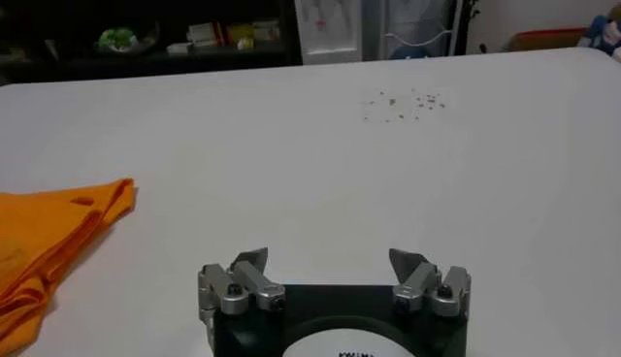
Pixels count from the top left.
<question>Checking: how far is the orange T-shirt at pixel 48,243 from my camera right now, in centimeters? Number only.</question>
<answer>33.0</answer>
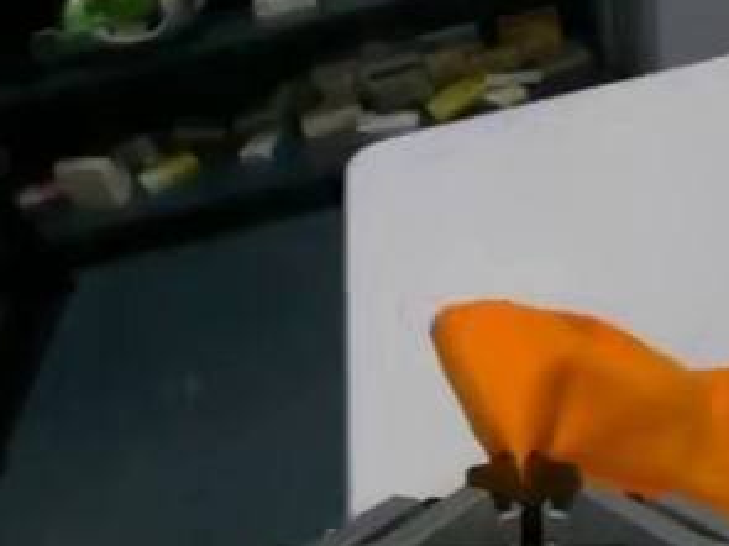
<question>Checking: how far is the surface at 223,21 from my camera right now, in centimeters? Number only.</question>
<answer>173.4</answer>
